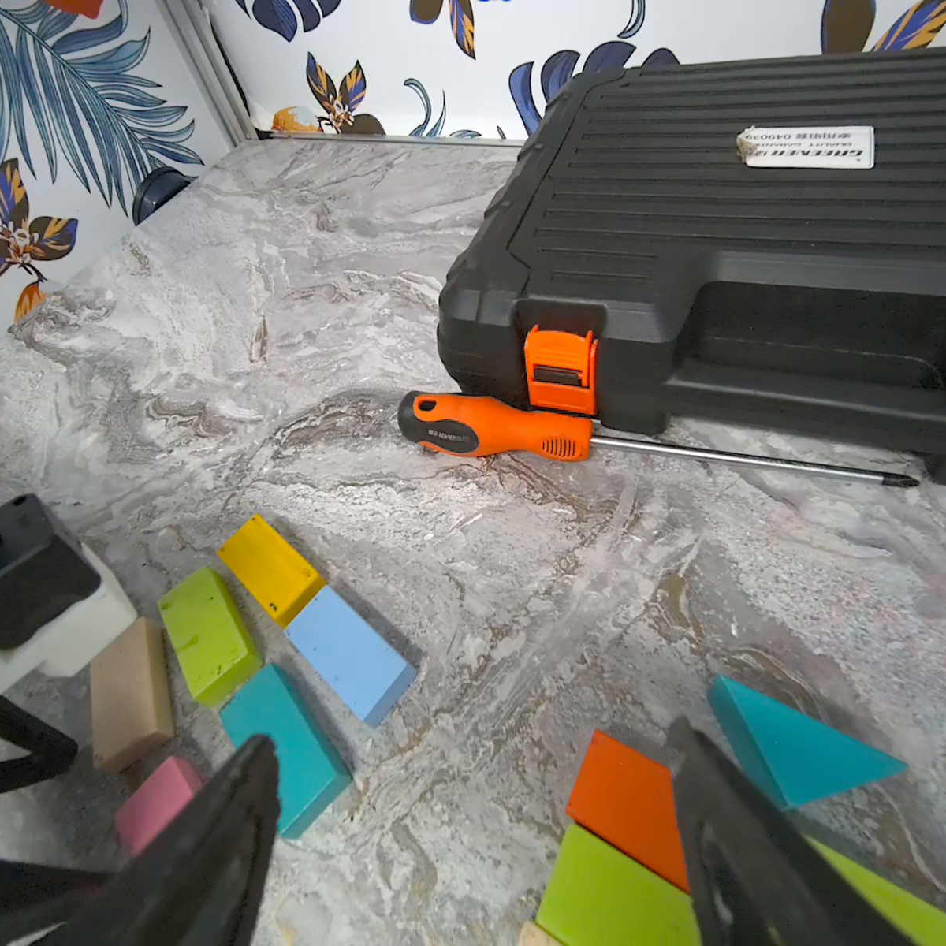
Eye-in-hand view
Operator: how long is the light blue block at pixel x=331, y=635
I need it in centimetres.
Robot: It measures roughly 6.3 centimeters.
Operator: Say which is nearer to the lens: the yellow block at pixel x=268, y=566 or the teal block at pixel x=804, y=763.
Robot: The teal block is in front.
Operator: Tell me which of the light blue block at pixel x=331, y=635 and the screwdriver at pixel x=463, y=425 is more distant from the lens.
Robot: The screwdriver sits farther back.
